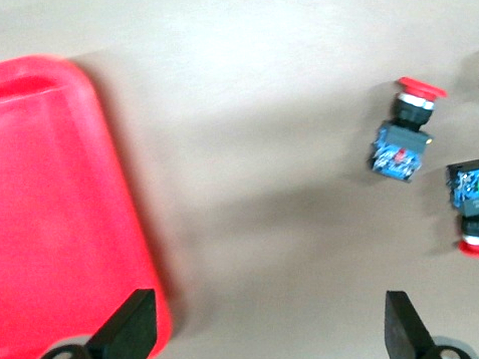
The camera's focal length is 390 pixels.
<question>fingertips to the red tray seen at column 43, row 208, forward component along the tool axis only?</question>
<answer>Roughly 0.167m.</answer>
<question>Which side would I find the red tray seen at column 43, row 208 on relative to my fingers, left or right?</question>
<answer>Left.</answer>
